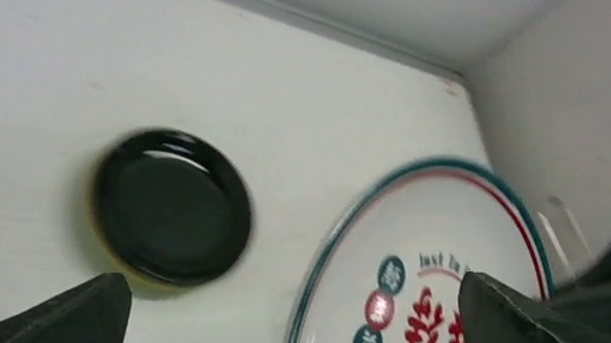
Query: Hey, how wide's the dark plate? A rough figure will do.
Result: 6 inches
